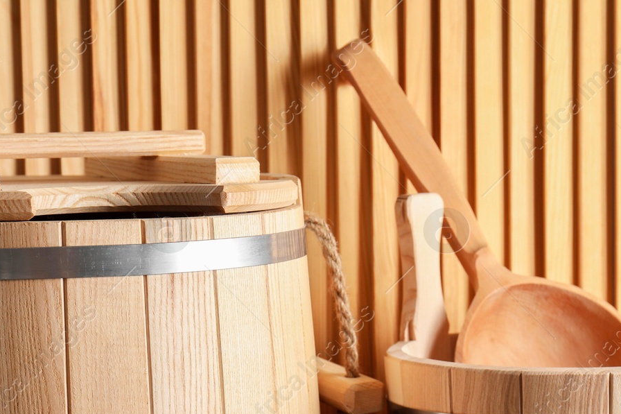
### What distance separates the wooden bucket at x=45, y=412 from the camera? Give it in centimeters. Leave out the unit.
93.5

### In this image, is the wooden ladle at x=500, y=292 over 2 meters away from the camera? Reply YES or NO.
NO

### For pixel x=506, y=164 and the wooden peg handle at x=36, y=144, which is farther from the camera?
pixel x=506, y=164

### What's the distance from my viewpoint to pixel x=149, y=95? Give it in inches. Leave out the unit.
47.6

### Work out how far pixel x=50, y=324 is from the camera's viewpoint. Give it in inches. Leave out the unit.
36.7

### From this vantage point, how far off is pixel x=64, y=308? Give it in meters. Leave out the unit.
0.931

